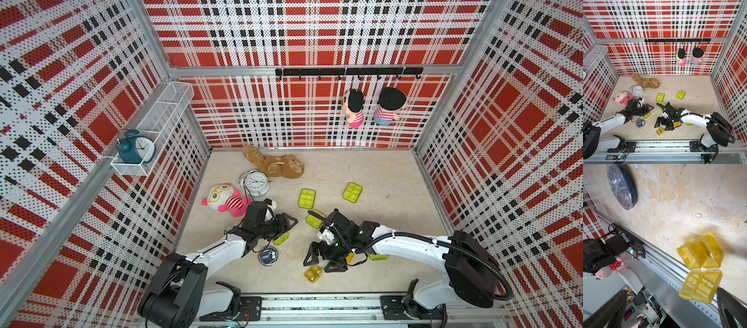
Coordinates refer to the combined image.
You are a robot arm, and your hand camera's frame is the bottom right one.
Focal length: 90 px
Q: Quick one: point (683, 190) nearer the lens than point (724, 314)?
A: No
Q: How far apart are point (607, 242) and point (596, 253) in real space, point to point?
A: Approximately 2.1 inches
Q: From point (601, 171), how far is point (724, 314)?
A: Approximately 13.7 inches
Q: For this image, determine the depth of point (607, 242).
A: Approximately 12.1 inches
